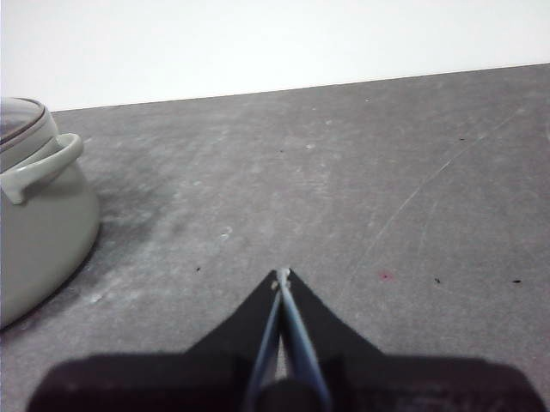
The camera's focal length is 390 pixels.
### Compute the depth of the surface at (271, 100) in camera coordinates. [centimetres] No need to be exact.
About 72 cm

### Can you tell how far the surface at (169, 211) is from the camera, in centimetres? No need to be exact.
About 43 cm

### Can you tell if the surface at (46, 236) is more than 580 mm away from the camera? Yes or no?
No

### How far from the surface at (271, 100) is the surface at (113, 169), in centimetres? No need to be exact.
About 31 cm

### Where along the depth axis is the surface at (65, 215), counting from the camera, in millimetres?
About 322 mm

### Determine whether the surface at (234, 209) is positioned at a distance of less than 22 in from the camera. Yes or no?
Yes

